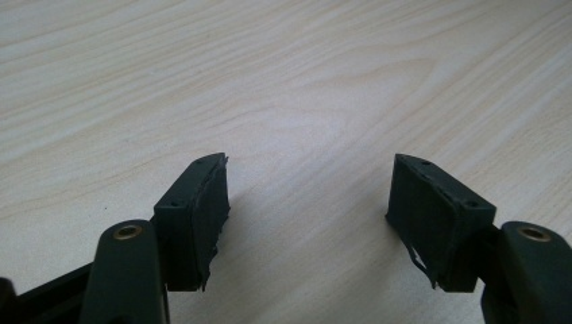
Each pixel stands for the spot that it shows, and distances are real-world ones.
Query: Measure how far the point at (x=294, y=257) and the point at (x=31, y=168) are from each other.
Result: About 0.111 m apart.
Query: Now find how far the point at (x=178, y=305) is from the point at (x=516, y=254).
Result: The distance is about 0.091 m.
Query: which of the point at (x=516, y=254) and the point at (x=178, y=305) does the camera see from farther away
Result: The point at (x=178, y=305) is the farther one.
